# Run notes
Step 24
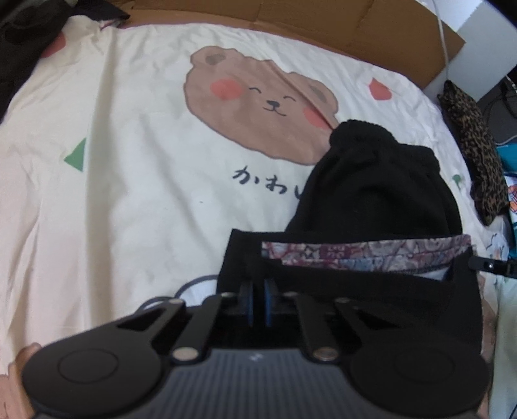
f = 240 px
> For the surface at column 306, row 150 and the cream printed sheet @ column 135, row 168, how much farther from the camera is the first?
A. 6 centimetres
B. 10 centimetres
A
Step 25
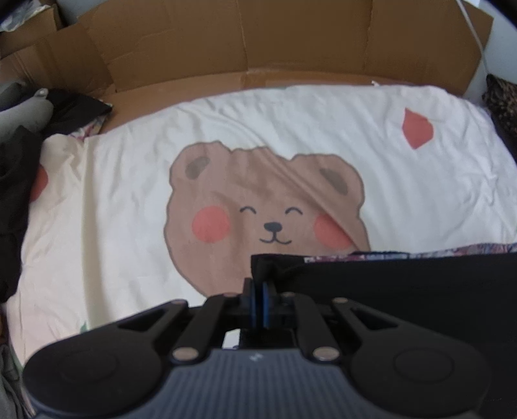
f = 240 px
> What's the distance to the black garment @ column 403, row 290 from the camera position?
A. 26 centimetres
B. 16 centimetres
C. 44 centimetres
B
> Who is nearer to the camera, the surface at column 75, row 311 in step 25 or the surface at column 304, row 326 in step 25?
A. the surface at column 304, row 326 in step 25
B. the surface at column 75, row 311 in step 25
A
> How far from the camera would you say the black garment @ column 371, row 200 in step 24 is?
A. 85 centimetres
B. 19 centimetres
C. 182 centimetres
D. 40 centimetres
B
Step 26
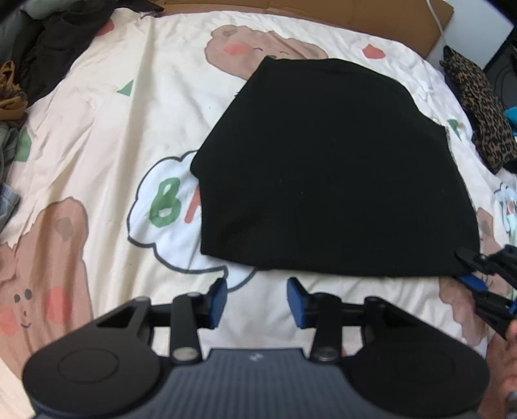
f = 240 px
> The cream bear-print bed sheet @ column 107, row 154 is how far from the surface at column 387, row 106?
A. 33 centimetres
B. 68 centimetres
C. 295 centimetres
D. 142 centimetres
A
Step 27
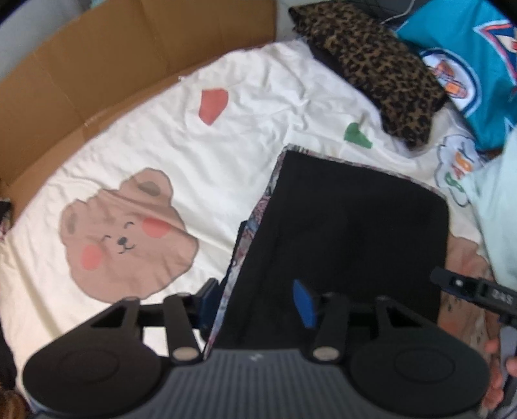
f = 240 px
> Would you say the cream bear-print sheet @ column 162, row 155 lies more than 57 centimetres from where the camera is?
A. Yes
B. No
B
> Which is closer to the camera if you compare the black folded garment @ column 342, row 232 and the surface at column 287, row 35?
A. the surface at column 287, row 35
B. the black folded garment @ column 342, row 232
B
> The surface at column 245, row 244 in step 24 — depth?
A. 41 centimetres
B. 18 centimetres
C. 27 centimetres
B
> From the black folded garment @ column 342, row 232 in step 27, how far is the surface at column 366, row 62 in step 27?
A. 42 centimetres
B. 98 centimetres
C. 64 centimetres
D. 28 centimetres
D
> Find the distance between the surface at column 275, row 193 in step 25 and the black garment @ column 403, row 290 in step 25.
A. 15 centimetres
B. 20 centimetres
A
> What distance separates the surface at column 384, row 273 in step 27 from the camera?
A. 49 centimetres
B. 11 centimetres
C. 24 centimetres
C
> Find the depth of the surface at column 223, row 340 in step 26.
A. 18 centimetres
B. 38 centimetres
A
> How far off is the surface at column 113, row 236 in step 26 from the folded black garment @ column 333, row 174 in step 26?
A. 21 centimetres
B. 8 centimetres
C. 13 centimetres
A
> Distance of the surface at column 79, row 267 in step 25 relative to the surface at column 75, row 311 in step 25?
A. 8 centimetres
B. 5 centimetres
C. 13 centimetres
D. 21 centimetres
B
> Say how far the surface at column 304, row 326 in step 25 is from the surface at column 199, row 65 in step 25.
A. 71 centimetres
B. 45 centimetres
B
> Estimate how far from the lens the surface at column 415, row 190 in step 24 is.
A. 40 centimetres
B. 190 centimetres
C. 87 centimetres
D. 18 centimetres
D
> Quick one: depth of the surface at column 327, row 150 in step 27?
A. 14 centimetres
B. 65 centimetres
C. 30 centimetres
C
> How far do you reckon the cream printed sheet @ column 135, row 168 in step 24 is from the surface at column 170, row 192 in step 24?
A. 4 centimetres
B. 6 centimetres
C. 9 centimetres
A
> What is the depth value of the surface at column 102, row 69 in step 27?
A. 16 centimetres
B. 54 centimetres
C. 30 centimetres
C
